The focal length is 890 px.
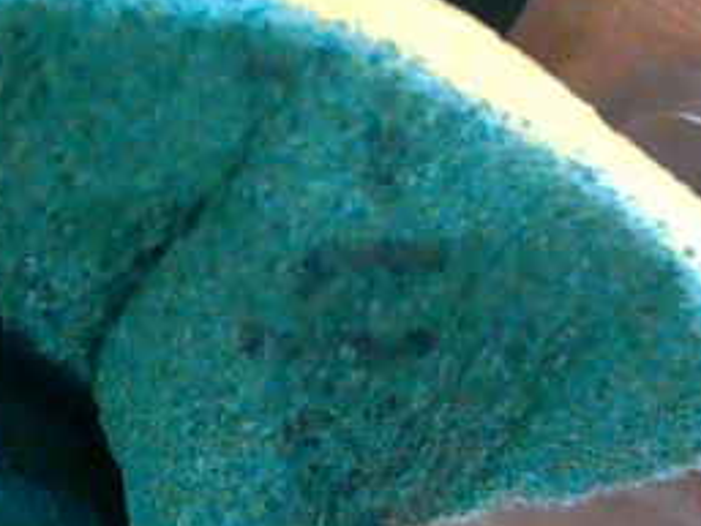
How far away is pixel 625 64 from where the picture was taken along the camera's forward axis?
12.96 inches

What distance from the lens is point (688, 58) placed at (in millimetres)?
336

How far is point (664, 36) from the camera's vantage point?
33.5cm

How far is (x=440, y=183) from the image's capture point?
0.056m

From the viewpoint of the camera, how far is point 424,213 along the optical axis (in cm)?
5.6

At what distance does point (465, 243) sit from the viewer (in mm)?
57
